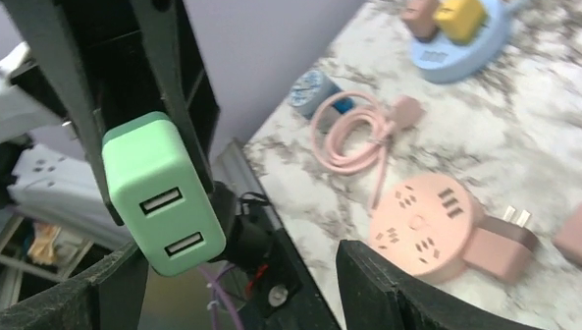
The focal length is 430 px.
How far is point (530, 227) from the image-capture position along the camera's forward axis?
0.37 metres

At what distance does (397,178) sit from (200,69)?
1.115 ft

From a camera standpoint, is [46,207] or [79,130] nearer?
[79,130]

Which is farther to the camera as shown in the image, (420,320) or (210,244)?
(210,244)

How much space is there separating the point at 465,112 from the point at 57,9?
1.389 feet

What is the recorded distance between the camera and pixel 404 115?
0.52 meters

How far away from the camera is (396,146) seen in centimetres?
52.6

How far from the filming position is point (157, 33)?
17.1cm

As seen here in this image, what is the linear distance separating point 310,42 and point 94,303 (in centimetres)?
73.9

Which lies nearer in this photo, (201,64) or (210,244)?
(210,244)

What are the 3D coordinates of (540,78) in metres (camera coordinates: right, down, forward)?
(0.245, -0.085, 0.440)

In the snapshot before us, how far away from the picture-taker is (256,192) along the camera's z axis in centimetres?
69.4

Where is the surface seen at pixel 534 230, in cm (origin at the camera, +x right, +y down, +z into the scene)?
(20.6, 5.6, 37.0)

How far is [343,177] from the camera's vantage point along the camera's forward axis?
564 mm

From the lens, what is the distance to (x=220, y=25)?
716 mm

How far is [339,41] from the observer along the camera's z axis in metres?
0.74

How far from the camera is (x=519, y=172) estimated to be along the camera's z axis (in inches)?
15.92

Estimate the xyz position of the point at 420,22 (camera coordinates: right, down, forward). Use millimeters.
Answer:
(148, -163, 510)

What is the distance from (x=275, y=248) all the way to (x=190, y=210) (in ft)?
1.54

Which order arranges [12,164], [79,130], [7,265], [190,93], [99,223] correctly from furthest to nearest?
[7,265], [99,223], [12,164], [190,93], [79,130]

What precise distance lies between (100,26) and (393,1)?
1.902 ft

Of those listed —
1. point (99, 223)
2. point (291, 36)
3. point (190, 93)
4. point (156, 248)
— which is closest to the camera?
point (156, 248)

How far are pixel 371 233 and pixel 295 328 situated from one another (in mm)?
150
